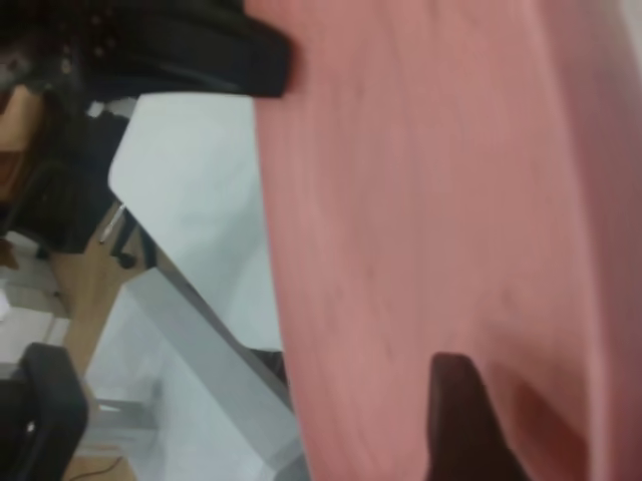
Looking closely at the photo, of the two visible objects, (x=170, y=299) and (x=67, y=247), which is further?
(x=67, y=247)

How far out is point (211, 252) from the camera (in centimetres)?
56.5

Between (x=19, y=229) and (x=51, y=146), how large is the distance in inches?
14.02

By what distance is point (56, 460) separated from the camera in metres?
0.431

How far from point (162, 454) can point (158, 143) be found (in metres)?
0.740

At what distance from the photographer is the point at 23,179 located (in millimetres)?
1897

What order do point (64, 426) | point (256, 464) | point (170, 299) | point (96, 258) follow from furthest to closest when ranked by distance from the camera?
point (96, 258) > point (170, 299) > point (256, 464) > point (64, 426)

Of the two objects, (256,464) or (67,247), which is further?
(67,247)

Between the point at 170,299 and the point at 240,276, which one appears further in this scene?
the point at 170,299

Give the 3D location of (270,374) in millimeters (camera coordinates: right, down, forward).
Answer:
(-89, 250, 1182)

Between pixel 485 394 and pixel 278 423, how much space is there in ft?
3.222

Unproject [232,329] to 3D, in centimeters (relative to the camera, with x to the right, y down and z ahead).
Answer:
(-7.1, 7.0, 51.3)

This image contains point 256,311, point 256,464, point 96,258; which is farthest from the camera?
point 96,258

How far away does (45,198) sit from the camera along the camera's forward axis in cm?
196.6

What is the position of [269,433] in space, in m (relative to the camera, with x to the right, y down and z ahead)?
(-0.078, 0.315, 1.026)

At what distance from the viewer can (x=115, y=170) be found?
76.8cm

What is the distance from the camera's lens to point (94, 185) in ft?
6.561

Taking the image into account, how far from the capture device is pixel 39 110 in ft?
5.716

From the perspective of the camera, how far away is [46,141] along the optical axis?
1823 millimetres

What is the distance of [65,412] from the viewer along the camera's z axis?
0.430 m

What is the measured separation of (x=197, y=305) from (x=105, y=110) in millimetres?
468

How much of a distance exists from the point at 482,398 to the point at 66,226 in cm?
217.2

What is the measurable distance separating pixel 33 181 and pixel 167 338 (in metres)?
0.929
